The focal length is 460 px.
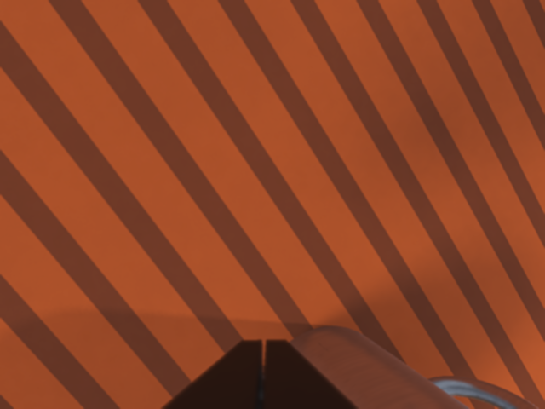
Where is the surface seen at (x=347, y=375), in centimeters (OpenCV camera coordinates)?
(3.2, 7.2, 19.2)

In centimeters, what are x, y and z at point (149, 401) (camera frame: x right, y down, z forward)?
(-5.9, 9.5, 22.0)

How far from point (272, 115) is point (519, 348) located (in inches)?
8.47

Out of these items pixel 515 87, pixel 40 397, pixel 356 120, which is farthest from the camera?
pixel 515 87

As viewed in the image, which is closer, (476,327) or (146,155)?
(146,155)

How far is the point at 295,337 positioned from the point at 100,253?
0.353 feet

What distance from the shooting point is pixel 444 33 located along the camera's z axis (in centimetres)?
25.5

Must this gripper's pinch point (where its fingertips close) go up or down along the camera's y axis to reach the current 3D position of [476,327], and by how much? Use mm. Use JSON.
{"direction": "down", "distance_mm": 30}

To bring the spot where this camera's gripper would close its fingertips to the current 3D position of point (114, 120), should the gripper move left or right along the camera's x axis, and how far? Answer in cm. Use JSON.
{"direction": "left", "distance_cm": 6.9}

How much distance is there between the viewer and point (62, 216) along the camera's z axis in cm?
20.2

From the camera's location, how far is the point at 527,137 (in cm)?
27.9

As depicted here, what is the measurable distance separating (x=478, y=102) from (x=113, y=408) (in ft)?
0.833

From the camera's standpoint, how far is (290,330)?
0.240 metres

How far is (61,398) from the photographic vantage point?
207 millimetres

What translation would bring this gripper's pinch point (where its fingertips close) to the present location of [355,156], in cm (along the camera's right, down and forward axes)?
(4.7, -7.1, 11.5)

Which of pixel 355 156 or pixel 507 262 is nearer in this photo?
pixel 355 156

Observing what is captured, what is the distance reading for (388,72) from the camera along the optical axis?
24.6cm

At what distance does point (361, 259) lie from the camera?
249 mm

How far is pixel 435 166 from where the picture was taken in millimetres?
260

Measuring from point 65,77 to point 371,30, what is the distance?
0.504 ft

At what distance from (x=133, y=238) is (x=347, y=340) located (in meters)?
0.115

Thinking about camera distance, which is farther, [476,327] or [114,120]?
[476,327]

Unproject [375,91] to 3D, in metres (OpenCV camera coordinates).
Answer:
(0.055, -0.060, 0.245)

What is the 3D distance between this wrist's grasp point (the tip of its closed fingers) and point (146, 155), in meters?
0.120

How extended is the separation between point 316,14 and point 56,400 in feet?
0.727

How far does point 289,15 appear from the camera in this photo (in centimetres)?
22.7

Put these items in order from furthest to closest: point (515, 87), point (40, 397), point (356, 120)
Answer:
1. point (515, 87)
2. point (356, 120)
3. point (40, 397)
